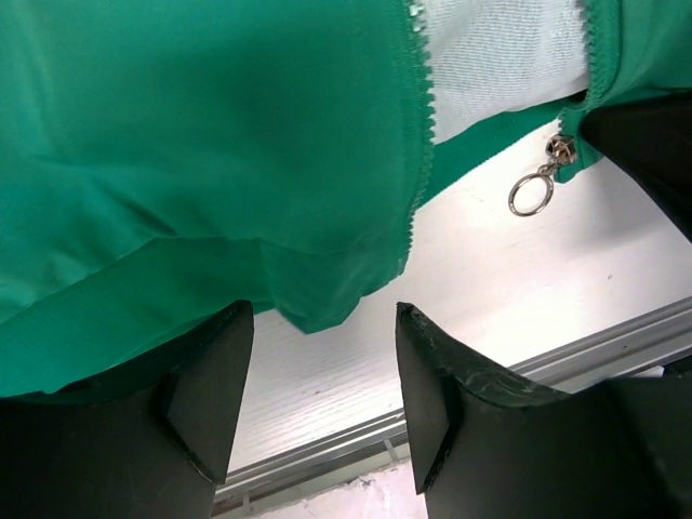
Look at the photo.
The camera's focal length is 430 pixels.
camera to the teeth located at <430, 123> distance pls
Give it in centimetres. Use a full sentence.
Measured from the camera, the teeth located at <430, 123> is 12.6 centimeters away.
At what distance from the camera does the slider located at <561, 146> appear (centimetres)? Use a full sentence.
The range from the camera to the slider located at <561, 146> is 18.1 centimeters.
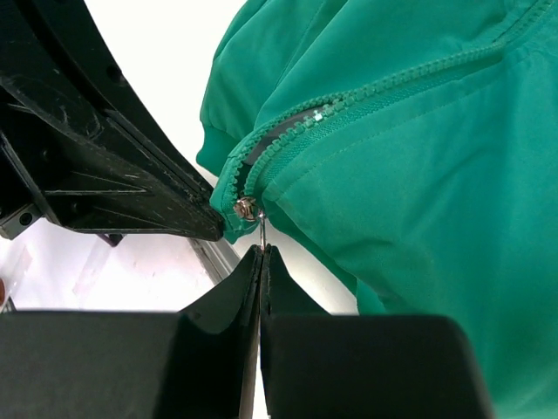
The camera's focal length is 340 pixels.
camera to the slider located at <245, 208> distance pls
Give it in centimetres. Use a full sentence.
Measured from the camera, the slider located at <245, 208> is 14.2 centimeters away.
At what distance from the camera does point <85, 45> appear (centimetres)? Use a full sentence.
The range from the camera to point <85, 45> is 13.5 centimeters.
